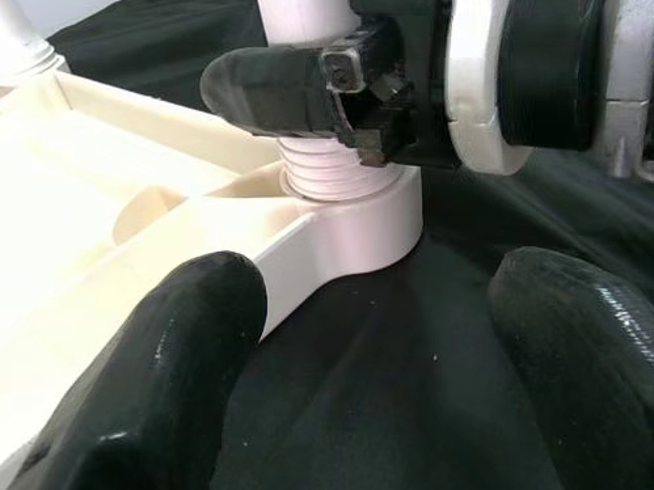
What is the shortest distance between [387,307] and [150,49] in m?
0.318

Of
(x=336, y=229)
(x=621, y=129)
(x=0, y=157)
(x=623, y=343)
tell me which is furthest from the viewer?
(x=0, y=157)

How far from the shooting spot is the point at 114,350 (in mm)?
67

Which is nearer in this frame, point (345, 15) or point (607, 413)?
point (607, 413)

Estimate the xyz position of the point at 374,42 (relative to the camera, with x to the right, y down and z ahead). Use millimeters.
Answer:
(12, -50, 131)

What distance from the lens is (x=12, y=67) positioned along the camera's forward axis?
38.1cm

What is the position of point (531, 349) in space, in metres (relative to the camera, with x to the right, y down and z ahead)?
(0.033, 0.017, 0.086)

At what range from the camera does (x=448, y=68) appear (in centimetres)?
12.7

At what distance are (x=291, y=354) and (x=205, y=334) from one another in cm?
12.9

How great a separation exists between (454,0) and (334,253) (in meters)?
0.111

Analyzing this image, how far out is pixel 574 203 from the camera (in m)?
0.235

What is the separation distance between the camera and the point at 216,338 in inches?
3.07

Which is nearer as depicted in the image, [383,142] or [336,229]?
[383,142]

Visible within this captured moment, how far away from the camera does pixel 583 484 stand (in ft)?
0.234

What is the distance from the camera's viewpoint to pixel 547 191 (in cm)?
24.2

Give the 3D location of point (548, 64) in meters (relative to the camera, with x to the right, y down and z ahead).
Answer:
(0.050, -0.041, 0.119)

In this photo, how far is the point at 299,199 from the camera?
0.674ft

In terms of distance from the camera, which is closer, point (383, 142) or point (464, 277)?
point (383, 142)

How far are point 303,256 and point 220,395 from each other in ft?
0.413

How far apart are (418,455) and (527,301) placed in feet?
0.315

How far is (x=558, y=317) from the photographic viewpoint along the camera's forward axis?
0.250 ft

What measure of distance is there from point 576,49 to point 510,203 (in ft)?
0.429

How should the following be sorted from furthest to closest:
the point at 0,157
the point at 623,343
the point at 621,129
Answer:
the point at 0,157 > the point at 621,129 > the point at 623,343
